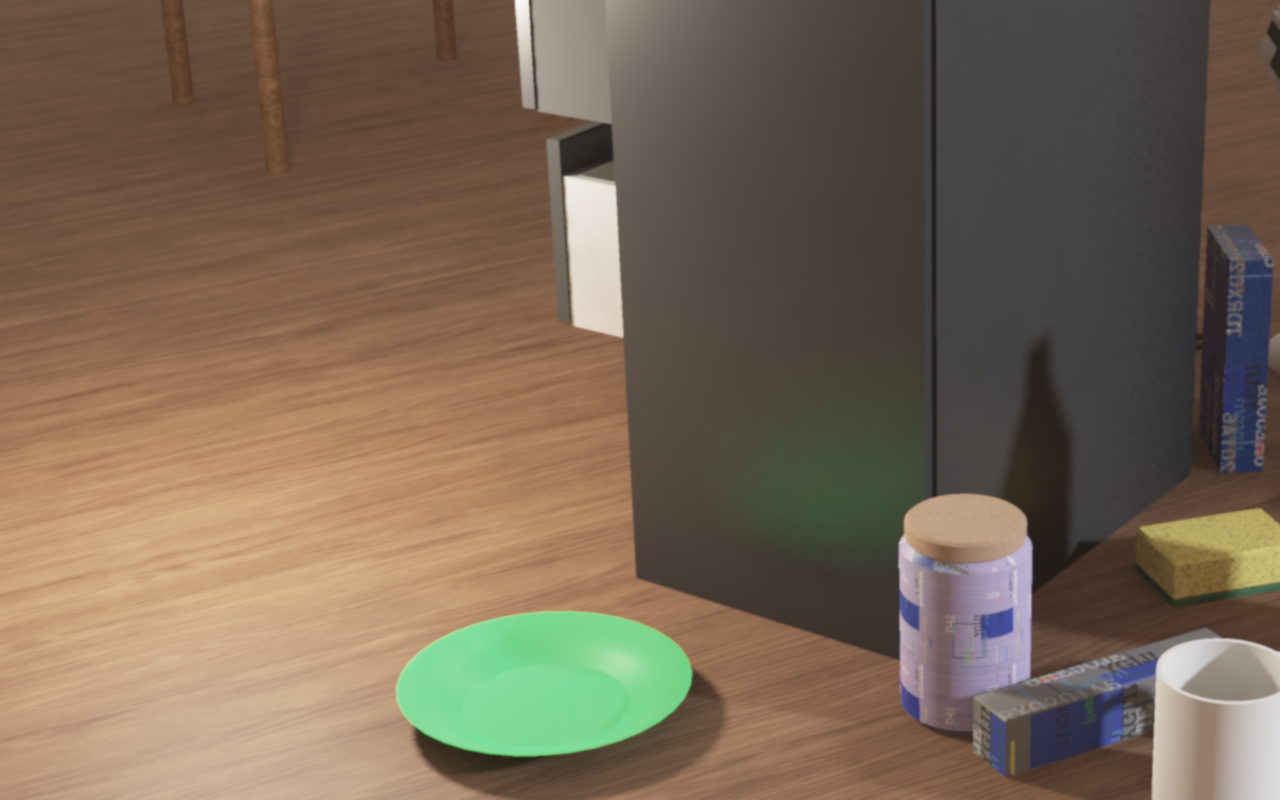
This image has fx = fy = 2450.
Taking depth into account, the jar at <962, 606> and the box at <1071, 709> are 0.1 m apart.
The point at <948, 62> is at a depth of 1.6 m.
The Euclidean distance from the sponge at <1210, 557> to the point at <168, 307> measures 1.2 m.
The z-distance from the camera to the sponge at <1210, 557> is 1.8 m.
